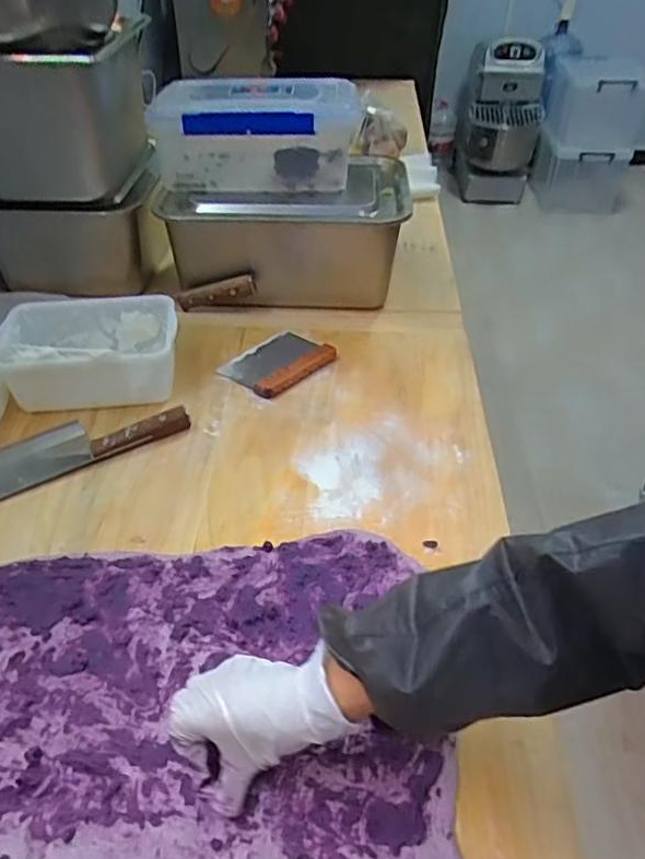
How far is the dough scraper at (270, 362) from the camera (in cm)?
88.8
